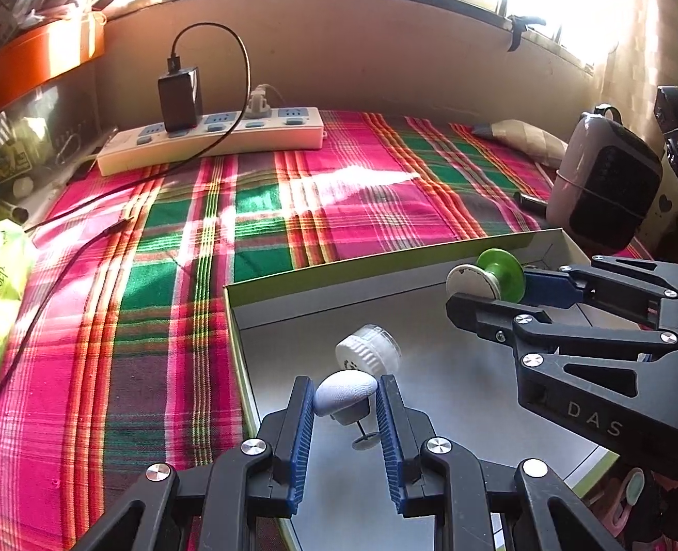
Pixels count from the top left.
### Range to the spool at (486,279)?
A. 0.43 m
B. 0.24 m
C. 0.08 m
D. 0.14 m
D.

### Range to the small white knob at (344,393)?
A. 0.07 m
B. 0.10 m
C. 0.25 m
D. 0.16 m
B.

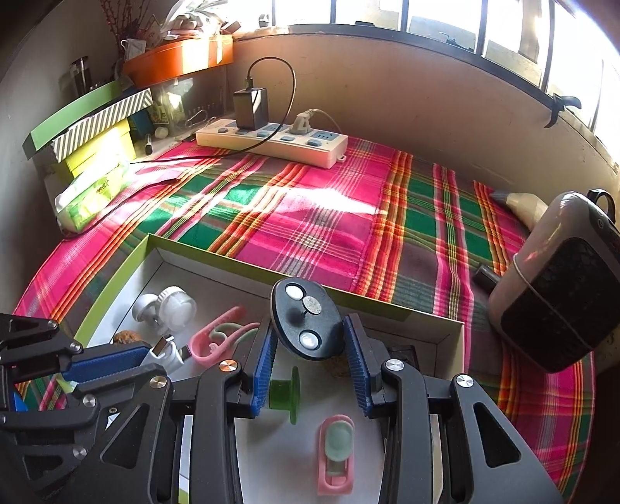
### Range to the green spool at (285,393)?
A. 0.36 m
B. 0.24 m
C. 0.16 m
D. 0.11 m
D.

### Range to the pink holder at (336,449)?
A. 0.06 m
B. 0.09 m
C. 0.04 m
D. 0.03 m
B.

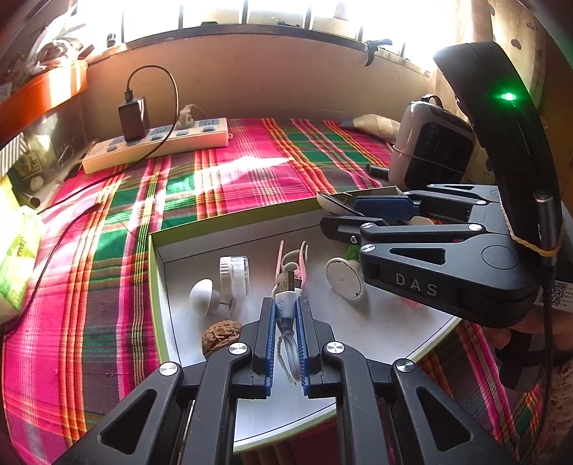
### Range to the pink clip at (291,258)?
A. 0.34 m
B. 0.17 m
B.

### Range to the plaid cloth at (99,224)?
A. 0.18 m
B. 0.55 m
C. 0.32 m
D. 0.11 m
A.

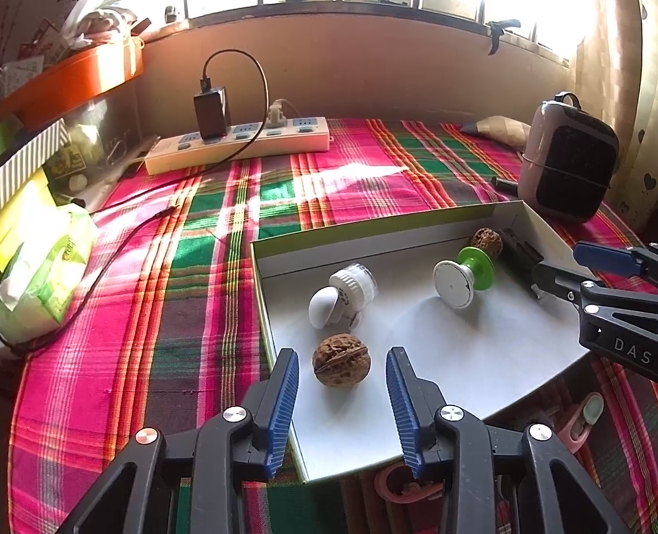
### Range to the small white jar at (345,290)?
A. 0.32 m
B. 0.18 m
B.

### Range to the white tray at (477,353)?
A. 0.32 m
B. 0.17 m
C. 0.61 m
B.

